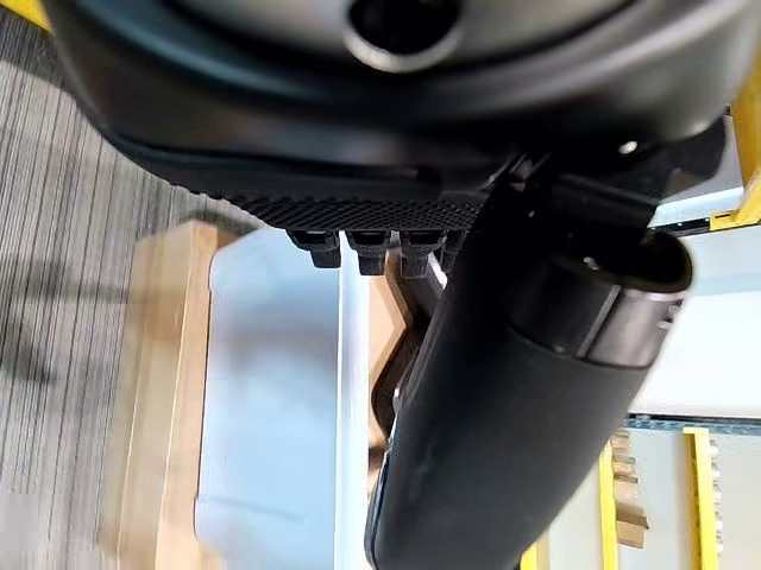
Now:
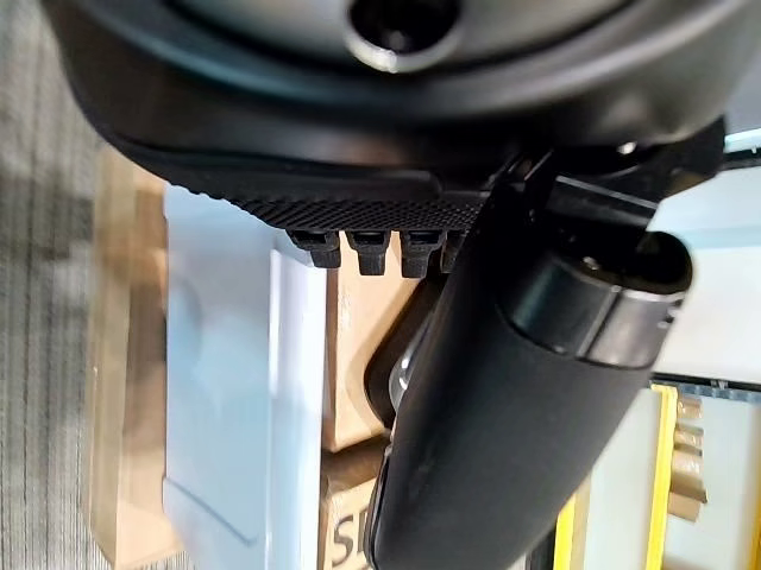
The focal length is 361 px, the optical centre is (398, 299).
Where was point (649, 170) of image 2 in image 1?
on the gripper
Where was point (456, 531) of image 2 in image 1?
on the gripper
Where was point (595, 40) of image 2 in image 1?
on the gripper
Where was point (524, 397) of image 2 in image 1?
on the gripper
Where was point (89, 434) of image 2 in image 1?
[110, 473]
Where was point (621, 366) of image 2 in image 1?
on the gripper
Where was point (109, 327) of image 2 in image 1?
[146, 373]
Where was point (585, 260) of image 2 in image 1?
on the gripper
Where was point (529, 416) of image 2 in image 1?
on the gripper
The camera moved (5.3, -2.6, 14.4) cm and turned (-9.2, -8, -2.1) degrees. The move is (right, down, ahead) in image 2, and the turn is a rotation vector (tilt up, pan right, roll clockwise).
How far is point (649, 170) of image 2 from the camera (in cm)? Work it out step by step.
Match in image 1: it moves with the camera, so can't triangulate
Depth ~ 5.3 cm
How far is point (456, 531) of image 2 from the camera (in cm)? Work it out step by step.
Match in image 1: it moves with the camera, so can't triangulate
Depth ~ 7.2 cm
